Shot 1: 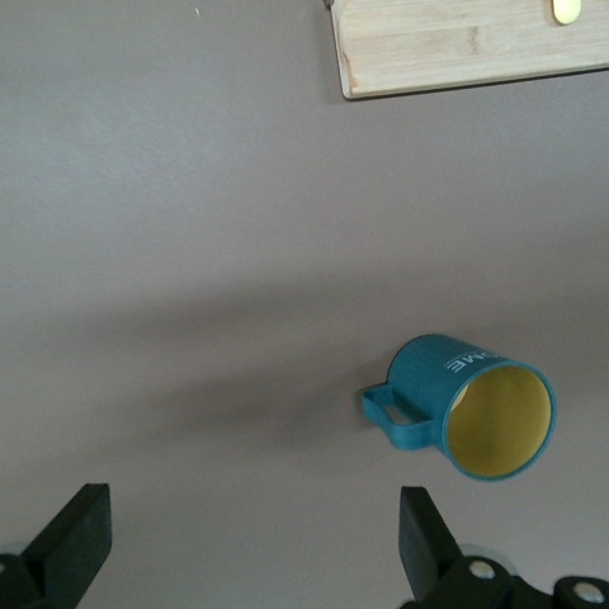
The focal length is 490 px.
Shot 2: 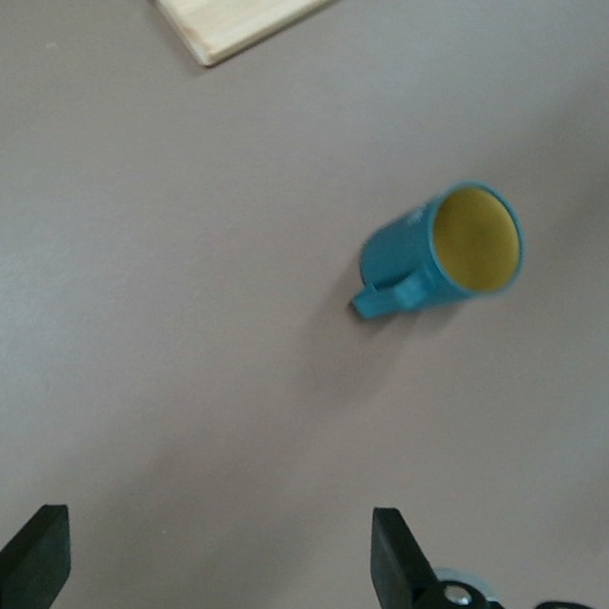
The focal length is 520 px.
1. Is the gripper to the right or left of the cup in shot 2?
left
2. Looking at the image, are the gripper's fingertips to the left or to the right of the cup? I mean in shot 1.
left
